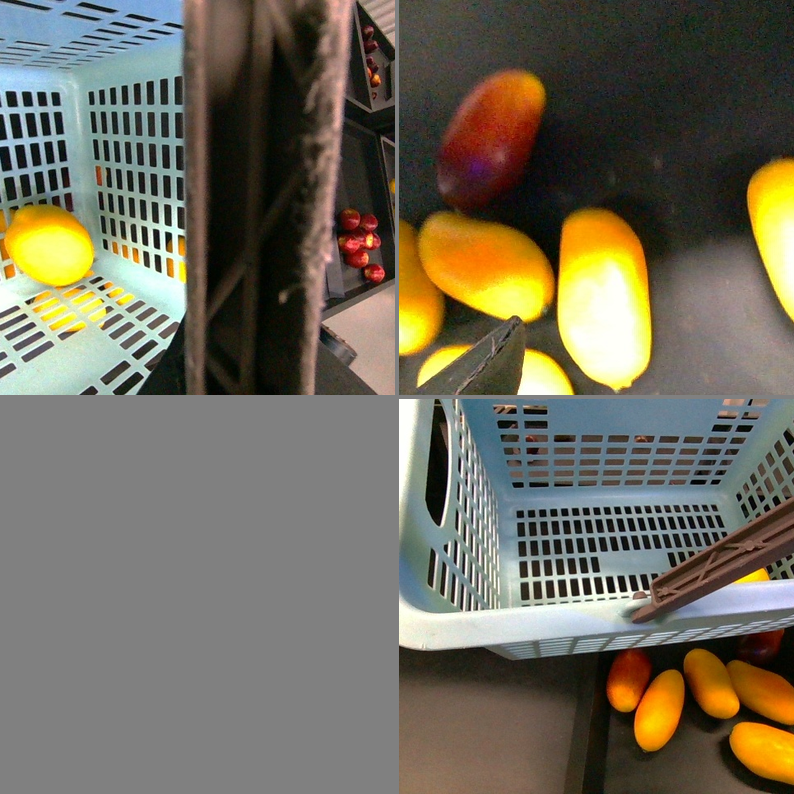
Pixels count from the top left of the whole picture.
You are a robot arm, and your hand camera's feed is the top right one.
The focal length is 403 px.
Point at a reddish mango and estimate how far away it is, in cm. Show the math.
Pixel: (490, 122)
Endpoints: (465, 209), (512, 69)
Apparent size = √((512 - 465)² + (209 - 69)²) = 148 px
True size ≈ 11.9 cm
Distance from the camera = focal length × true size / apparent size = 403 × 11.9 / 148 = 32.4 cm
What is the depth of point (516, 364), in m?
0.094
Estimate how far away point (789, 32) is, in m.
0.304
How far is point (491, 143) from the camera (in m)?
0.298
